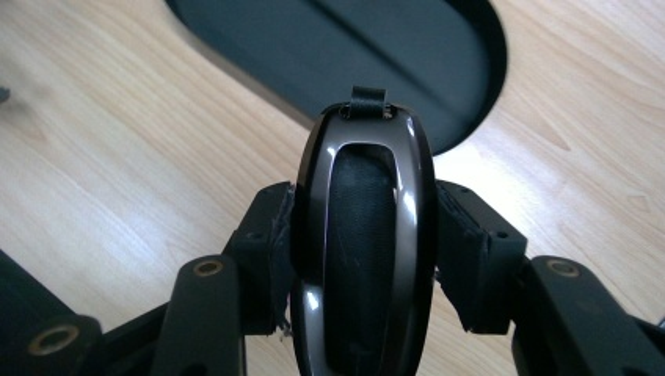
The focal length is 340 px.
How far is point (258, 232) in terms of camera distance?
7.1 centimetres

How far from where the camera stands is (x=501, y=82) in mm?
282

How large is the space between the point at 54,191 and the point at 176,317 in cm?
32.5

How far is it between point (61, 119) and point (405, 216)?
33.6 centimetres

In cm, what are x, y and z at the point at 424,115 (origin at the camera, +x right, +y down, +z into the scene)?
(7.7, -6.1, 28.6)

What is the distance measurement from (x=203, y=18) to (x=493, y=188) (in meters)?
0.286

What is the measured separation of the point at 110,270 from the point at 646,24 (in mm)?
498

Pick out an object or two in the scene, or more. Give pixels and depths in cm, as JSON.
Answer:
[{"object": "glossy dark handle", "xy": [364, 180], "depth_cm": 8.2}, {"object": "tray", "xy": [353, 47], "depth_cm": 28.6}]

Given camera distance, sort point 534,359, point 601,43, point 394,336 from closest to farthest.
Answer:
point 534,359 → point 394,336 → point 601,43

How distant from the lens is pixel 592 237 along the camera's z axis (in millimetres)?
285

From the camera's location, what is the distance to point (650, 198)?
0.283 m

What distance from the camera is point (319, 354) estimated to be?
8.5 cm

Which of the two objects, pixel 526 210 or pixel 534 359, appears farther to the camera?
pixel 526 210

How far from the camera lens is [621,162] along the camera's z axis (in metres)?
0.283

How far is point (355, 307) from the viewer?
82mm

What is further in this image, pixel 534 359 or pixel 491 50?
pixel 491 50

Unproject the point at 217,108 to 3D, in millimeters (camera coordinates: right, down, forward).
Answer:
(-98, -67, 290)

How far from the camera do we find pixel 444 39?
0.284m
